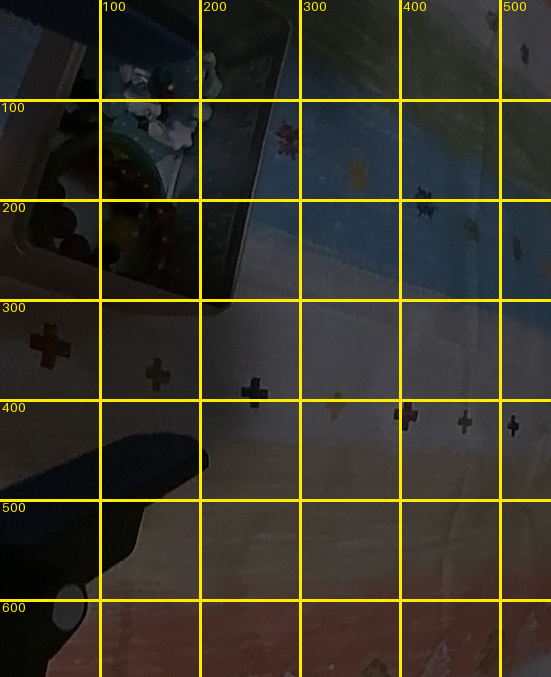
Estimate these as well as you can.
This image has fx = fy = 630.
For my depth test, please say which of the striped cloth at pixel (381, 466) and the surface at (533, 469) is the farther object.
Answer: The surface at (533, 469)
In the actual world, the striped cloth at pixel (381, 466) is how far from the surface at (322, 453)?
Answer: 4.8 cm
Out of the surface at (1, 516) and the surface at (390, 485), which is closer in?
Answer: The surface at (1, 516)
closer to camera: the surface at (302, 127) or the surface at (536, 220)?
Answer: The surface at (302, 127)
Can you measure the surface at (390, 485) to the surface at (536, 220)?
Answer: 27.1 cm
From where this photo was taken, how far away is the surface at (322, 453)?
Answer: 35.6 cm
